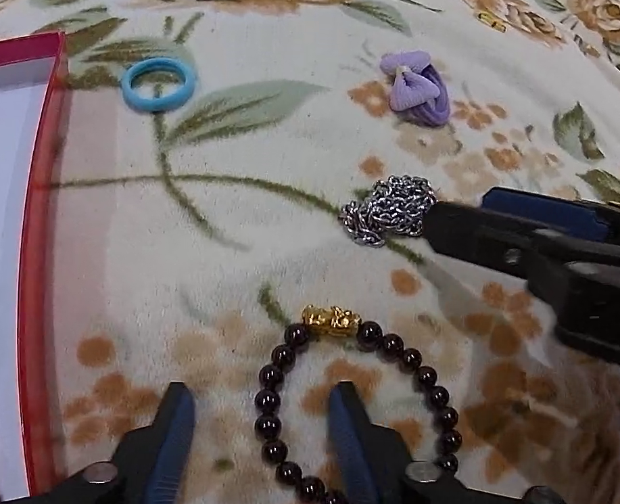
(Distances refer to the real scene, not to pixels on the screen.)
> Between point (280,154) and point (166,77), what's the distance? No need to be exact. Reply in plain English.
Around 8cm.
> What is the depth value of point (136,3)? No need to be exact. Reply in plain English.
Roughly 22cm from the viewpoint.
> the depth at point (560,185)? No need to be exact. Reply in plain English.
Roughly 22cm.
